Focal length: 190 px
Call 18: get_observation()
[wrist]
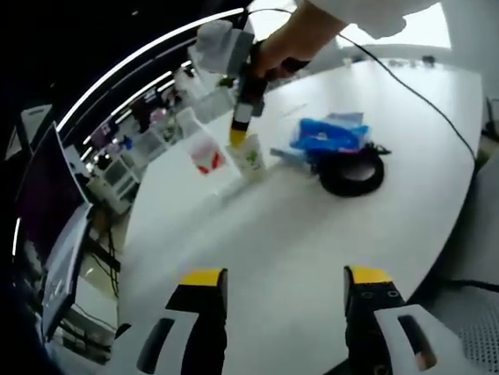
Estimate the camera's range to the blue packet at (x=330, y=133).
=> The camera sees the blue packet at (x=330, y=133) at a depth of 303 millimetres.
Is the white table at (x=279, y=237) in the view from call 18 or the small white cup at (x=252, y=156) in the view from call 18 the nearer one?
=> The nearer to the camera, of the white table at (x=279, y=237) in the view from call 18 and the small white cup at (x=252, y=156) in the view from call 18, is the white table.
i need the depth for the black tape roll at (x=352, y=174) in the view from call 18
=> The black tape roll at (x=352, y=174) in the view from call 18 sits 255 millimetres from the camera.
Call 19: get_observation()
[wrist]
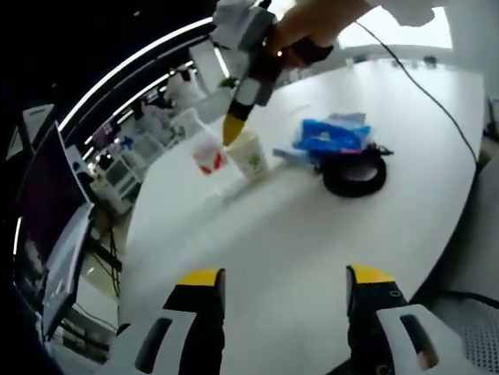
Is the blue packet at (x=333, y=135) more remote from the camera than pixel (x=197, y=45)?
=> nope
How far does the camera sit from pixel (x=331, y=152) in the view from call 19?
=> Pixel (x=331, y=152) in the view from call 19 sits 269 millimetres from the camera.
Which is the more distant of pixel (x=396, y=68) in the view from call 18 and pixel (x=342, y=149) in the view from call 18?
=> Between pixel (x=342, y=149) in the view from call 18 and pixel (x=396, y=68) in the view from call 18, the one that lies farther from the camera is pixel (x=396, y=68) in the view from call 18.
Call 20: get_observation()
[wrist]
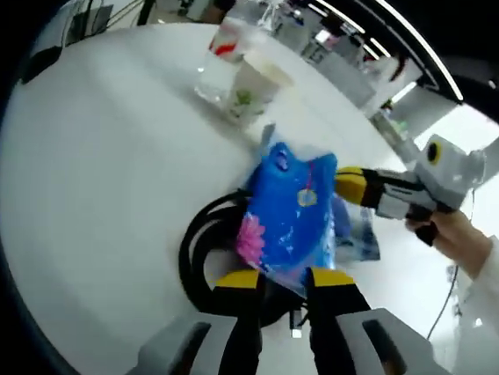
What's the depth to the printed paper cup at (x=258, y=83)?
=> The printed paper cup at (x=258, y=83) appears at a camera distance of 180 millimetres.
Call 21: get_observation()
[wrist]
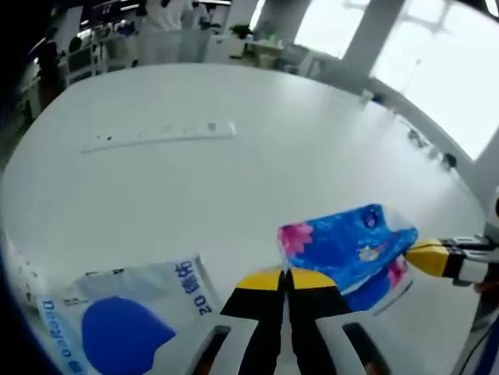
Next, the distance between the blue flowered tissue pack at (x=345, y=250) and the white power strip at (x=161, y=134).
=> The distance from the blue flowered tissue pack at (x=345, y=250) to the white power strip at (x=161, y=134) is 316 millimetres.
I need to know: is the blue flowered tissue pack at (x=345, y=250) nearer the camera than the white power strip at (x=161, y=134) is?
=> yep
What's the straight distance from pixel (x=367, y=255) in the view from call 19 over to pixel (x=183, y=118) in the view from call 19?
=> Pixel (x=183, y=118) in the view from call 19 lies at a distance from pixel (x=367, y=255) in the view from call 19 of about 322 millimetres.
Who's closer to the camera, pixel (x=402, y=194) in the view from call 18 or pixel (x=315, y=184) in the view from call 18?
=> Looking at pixel (x=402, y=194) in the view from call 18 and pixel (x=315, y=184) in the view from call 18, the camera sits closer to pixel (x=402, y=194) in the view from call 18.
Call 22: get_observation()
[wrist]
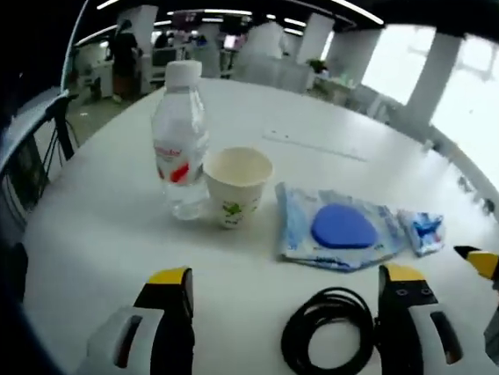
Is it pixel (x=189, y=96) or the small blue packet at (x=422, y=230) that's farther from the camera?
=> From the camera's viewpoint, the farther of pixel (x=189, y=96) and the small blue packet at (x=422, y=230) is the small blue packet at (x=422, y=230).
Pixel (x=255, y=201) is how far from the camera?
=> Seen from the camera, pixel (x=255, y=201) lies at a depth of 204 millimetres.
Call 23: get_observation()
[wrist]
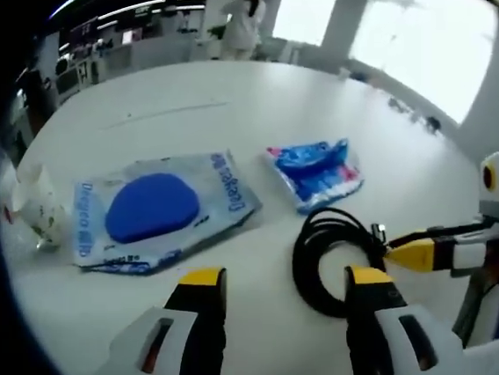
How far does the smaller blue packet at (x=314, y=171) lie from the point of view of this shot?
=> The smaller blue packet at (x=314, y=171) lies at roughly 229 millimetres from the camera.
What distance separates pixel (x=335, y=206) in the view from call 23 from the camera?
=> Seen from the camera, pixel (x=335, y=206) in the view from call 23 lies at a depth of 215 millimetres.
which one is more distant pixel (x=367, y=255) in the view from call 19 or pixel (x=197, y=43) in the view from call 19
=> Of the two, pixel (x=367, y=255) in the view from call 19 and pixel (x=197, y=43) in the view from call 19, the farther is pixel (x=197, y=43) in the view from call 19.
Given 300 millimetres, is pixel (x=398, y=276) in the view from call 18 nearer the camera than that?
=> yep
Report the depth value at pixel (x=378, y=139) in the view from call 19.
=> The depth at pixel (x=378, y=139) in the view from call 19 is 300 millimetres.
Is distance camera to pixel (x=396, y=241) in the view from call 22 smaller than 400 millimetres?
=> yep
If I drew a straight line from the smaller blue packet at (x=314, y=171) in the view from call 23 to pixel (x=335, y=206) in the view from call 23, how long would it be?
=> In the real scene, the smaller blue packet at (x=314, y=171) in the view from call 23 and pixel (x=335, y=206) in the view from call 23 are separated by 53 millimetres, point to point.
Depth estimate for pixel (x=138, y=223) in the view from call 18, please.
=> Judging by eye, pixel (x=138, y=223) in the view from call 18 is 475 millimetres from the camera.
